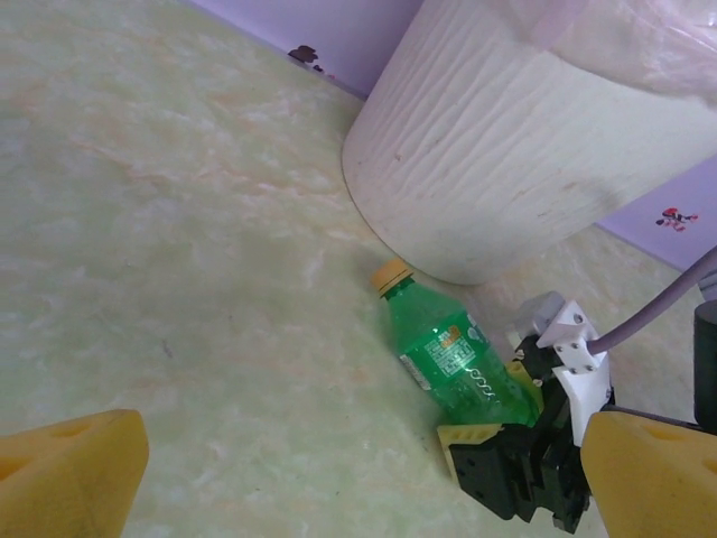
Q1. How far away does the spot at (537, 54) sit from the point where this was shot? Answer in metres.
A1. 0.254

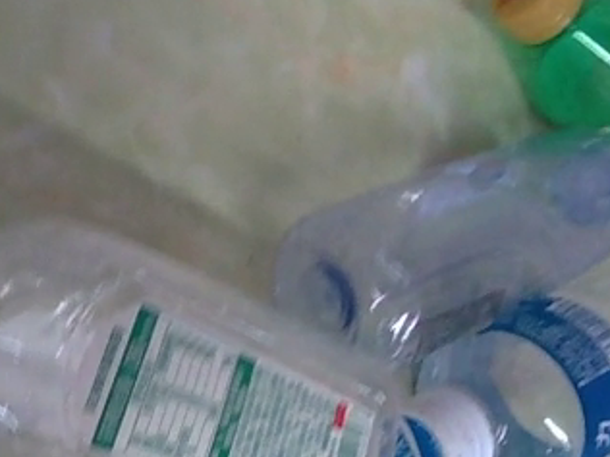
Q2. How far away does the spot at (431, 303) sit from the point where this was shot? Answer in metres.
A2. 0.224

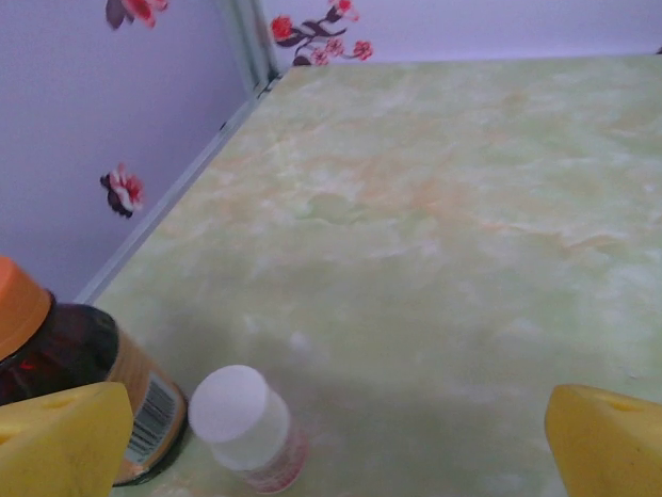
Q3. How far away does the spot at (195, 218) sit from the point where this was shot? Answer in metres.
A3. 0.282

